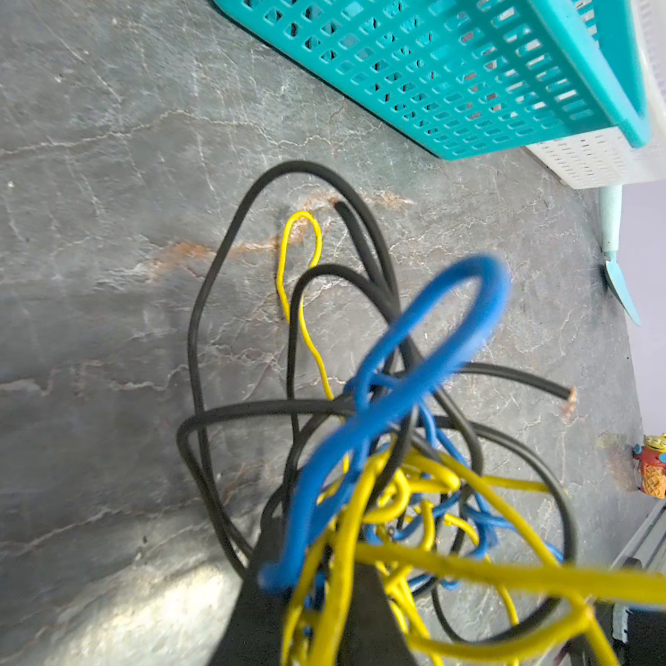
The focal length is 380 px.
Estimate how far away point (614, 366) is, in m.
0.48
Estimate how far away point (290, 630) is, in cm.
6.3
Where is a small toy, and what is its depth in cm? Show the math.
Location: (657, 454)
Edge pixels: (642, 490), (664, 433)
Span in pixels = √((664 - 642)² + (490 - 433)²) = 61 px
True span ≈ 7.2 cm
Distance = focal length · true span / span in pixels = 380 · 7.2 / 61 = 44.9 cm
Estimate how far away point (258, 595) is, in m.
0.07
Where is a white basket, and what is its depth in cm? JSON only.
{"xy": [594, 158], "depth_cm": 35.8}
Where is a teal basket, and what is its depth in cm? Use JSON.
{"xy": [483, 75], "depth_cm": 17.5}
